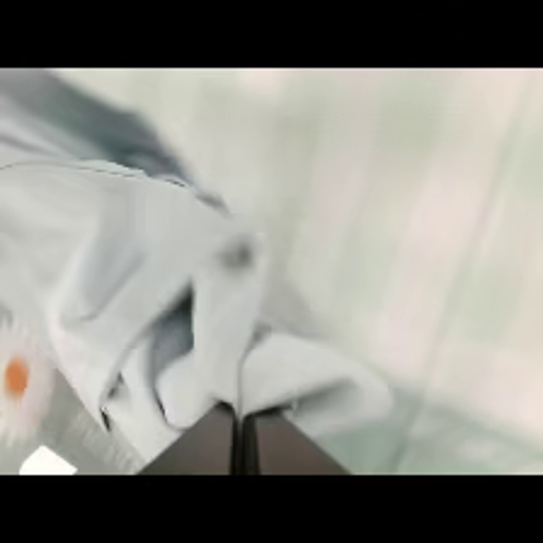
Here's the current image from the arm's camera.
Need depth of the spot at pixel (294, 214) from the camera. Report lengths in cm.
Its depth is about 41.1 centimeters.
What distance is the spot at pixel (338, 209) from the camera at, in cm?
I'd estimate 39.0 centimeters.
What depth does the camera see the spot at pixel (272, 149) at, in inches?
Looks like 16.6 inches.
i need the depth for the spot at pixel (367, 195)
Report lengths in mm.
Maybe 376 millimeters.
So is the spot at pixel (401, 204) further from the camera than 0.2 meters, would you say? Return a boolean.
True
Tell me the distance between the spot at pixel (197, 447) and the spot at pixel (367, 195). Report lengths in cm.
Just about 27.4 centimeters.
